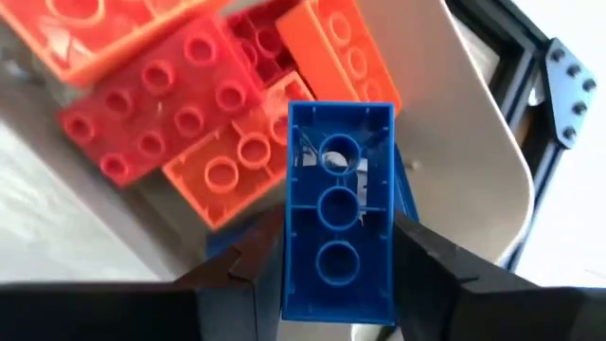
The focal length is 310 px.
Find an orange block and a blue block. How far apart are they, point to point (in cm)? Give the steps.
Orange block: pixel (225, 170), depth: about 12.3 cm
Blue block: pixel (337, 290), depth: about 9.3 cm
Difference across the image: about 5.5 cm
Depth difference = 12.3 - 9.3 = 3.0 cm
Distance = sqrt(difference across the image^2 + depth difference^2) = sqrt(5.5^2 + 3.0^2) = 6.3 cm
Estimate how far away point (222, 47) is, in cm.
11.1
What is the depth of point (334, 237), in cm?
9.4
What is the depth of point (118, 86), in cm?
10.9
